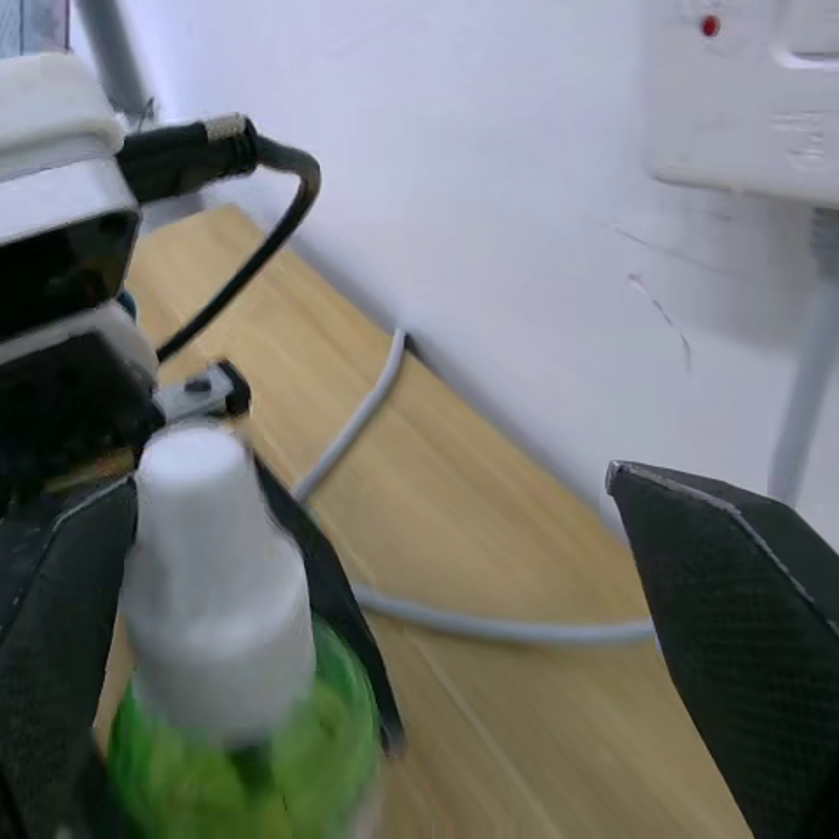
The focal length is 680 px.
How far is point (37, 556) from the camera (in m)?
0.070
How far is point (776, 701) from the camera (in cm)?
6.6
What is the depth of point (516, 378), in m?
0.329
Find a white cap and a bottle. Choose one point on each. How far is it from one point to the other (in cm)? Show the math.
White cap: pixel (217, 612), depth: about 9.5 cm
Bottle: pixel (243, 734), depth: about 10.0 cm
Gap across the image: about 2.0 cm
Depth gap = 10.0 - 9.5 = 0.5 cm
Total distance = sqrt(gap across the image^2 + depth gap^2) = sqrt(2.0^2 + 0.5^2) = 2.1 cm
